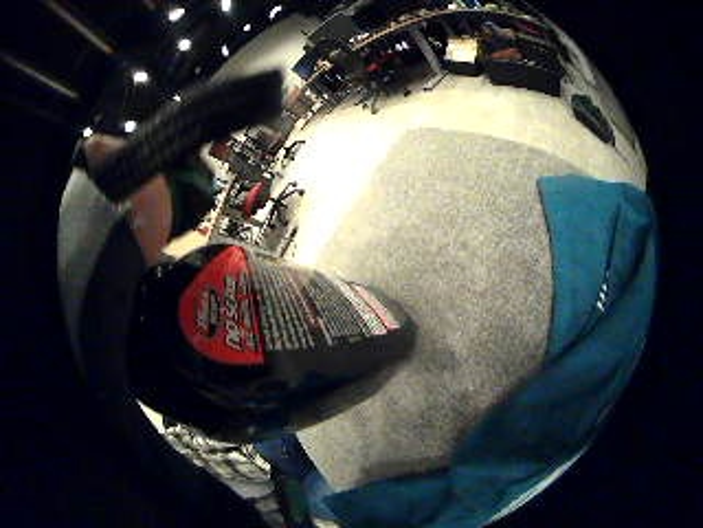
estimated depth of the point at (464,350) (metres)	0.089
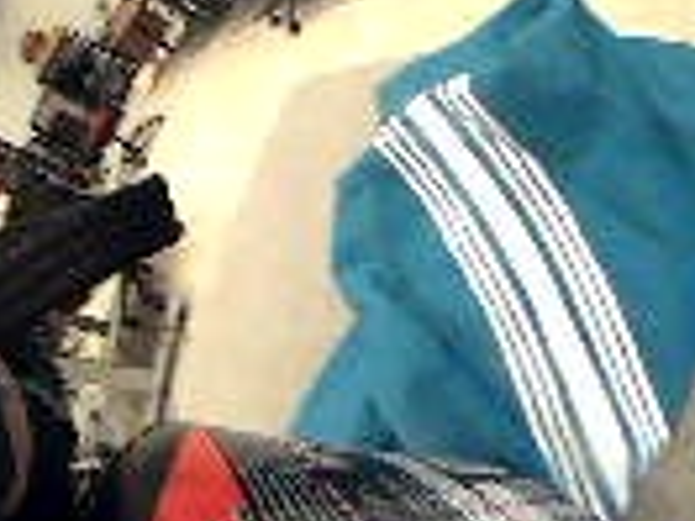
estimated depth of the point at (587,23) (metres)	0.176
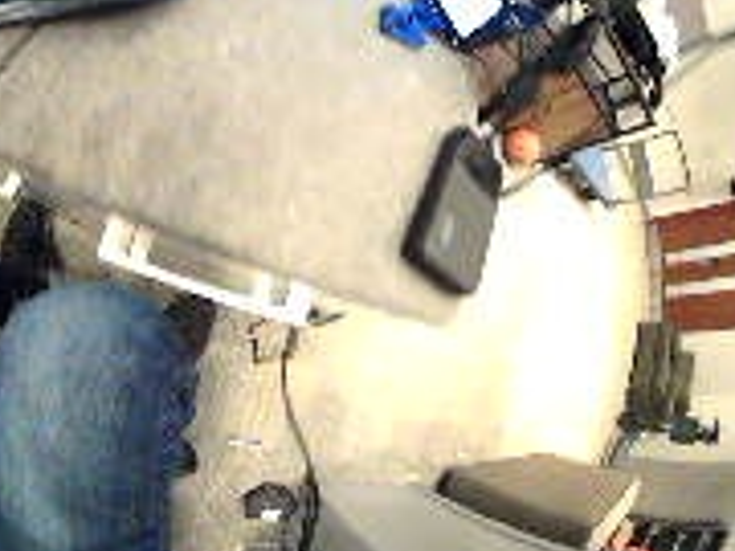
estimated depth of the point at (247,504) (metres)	0.632
